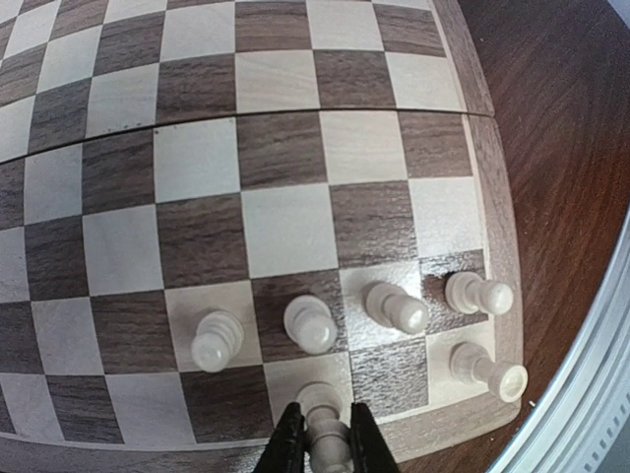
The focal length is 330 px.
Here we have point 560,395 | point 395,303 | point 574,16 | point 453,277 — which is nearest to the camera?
point 395,303

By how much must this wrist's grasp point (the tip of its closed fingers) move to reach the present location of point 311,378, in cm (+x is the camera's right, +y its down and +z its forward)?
(-0.6, -0.6, 1.8)

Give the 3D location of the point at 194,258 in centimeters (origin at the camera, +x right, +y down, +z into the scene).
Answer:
(-4.4, 0.4, 10.6)

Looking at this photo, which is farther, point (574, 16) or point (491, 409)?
point (574, 16)

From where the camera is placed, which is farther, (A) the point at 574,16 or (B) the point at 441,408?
(A) the point at 574,16

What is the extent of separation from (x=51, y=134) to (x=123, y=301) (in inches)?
2.96

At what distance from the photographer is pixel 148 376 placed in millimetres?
102

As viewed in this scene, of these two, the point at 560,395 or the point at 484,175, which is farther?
the point at 560,395

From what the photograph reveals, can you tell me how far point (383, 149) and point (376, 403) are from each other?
96 millimetres

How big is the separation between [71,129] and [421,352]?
16.3 centimetres

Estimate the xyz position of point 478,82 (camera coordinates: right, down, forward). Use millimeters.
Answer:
(71, -75, 129)

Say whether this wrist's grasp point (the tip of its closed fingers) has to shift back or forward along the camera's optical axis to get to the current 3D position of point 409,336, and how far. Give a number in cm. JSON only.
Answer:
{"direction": "forward", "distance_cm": 2.5}

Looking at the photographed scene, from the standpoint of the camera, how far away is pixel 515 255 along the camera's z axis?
0.13 meters

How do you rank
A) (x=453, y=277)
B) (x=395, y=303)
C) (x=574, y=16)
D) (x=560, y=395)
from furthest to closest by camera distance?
(x=574, y=16) → (x=560, y=395) → (x=453, y=277) → (x=395, y=303)

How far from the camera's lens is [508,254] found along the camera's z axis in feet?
0.42

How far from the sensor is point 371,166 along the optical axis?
11.8cm

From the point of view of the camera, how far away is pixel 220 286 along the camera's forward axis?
0.11m

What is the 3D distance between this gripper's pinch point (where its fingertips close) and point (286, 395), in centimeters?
2.2

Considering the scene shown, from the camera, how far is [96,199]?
101mm

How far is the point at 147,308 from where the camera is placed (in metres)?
0.10

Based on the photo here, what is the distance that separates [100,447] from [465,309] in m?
0.15

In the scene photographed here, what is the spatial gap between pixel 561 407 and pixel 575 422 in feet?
0.09

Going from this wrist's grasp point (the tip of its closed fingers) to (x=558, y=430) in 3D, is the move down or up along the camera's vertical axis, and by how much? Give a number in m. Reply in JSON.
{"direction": "down", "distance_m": 0.069}

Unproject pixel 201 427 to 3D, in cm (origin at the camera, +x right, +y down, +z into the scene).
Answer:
(-4.5, 6.6, 10.4)

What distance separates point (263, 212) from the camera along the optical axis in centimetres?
11.1

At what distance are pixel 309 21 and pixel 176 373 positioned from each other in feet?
0.48

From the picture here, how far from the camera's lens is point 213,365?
0.08 metres
